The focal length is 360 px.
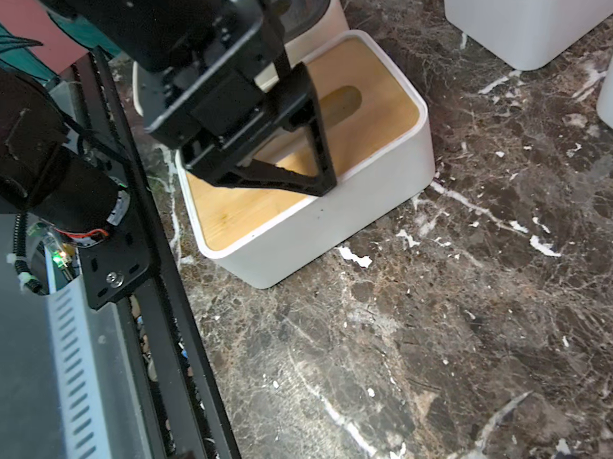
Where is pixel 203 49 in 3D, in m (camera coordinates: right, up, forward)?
(-0.038, 0.064, 0.157)

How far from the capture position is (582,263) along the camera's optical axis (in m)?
0.203

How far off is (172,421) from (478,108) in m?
0.334

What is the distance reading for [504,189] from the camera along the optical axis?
0.812 feet

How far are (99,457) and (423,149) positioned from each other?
32.2 centimetres

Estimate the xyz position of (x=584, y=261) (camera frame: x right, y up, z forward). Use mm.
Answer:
(179, -18, 203)

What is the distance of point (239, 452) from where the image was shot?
24.7 centimetres

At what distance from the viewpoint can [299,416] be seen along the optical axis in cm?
24.0

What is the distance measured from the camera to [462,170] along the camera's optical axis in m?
0.270

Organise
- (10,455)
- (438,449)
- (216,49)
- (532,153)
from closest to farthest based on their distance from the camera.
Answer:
(216,49) → (438,449) → (532,153) → (10,455)

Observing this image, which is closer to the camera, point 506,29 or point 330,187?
point 330,187

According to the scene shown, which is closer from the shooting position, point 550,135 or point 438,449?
point 438,449

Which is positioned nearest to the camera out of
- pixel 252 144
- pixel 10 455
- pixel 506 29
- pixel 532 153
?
pixel 252 144

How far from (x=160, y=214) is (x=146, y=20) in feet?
0.867

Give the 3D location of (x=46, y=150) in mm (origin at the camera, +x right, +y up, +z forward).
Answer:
(-202, 56, 337)

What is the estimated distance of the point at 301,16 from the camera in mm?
315

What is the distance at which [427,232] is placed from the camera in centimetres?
25.9

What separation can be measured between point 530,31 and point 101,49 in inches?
22.59

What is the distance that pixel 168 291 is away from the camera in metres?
0.343

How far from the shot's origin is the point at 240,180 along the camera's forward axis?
19.2 cm

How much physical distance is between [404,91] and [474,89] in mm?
108

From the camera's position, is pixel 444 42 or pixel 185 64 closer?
pixel 185 64

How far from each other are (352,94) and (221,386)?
219 millimetres
